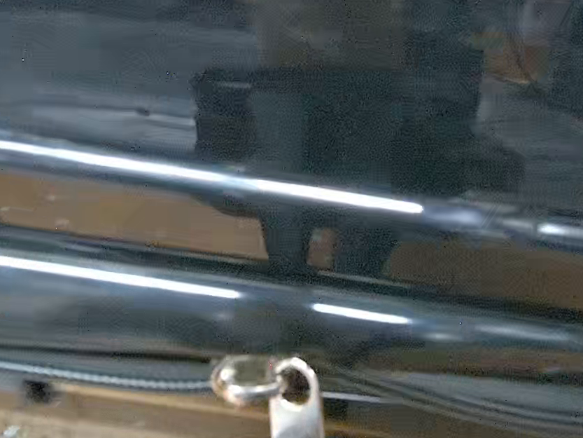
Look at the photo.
### Range to the spot at x=66, y=186? Answer in cm. Return JSON.
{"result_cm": 8.2}

### Camera distance of the spot at x=64, y=246? Answer in cm. Return JSON.
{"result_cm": 8.8}

### Do you see a black zipper track anywhere? Return JSON.
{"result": true}

